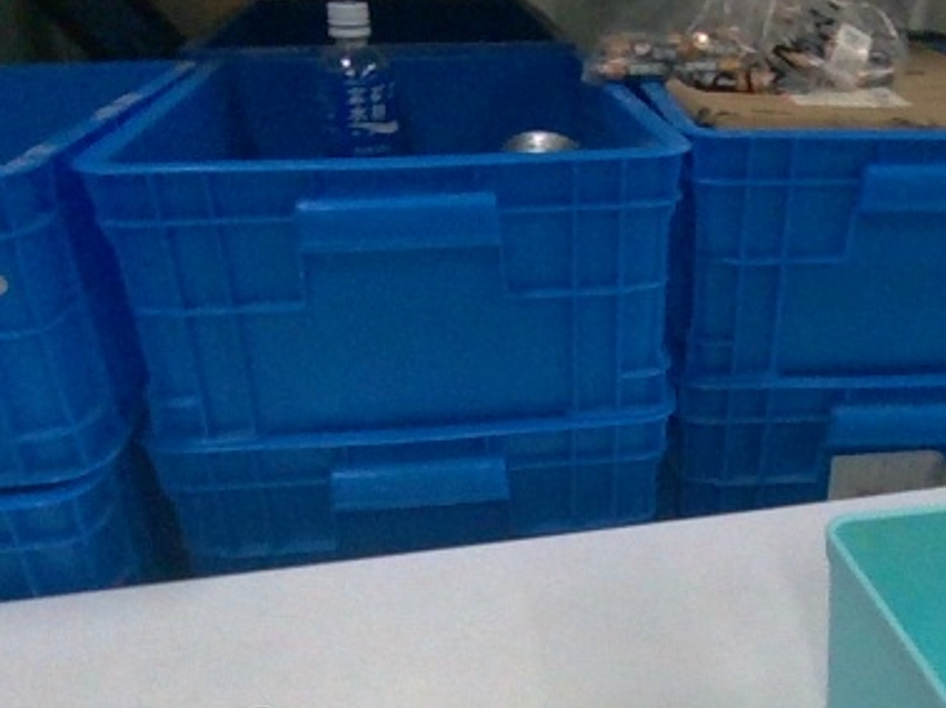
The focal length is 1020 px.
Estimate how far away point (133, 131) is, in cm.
58.1
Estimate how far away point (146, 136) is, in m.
0.589
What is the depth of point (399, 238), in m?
0.525
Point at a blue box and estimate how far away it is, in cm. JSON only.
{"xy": [859, 251], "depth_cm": 62.9}
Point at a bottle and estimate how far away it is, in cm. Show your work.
Pixel: (354, 83)
Endpoints: (321, 82), (388, 74)
Size in the image = √((388 − 321)² + (82 − 74)²) = 67 px
True size ≈ 5.3 cm
Distance = focal length × true size / size in the image = 1020 × 5.3 / 67 = 80.7 cm
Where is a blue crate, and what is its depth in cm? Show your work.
Pixel: (459, 281)
Endpoints: (121, 255), (666, 223)
Size in the image = √((666 − 121)² + (255 − 223)²) = 546 px
True size ≈ 28.7 cm
Distance = focal length × true size / size in the image = 1020 × 28.7 / 546 = 53.6 cm
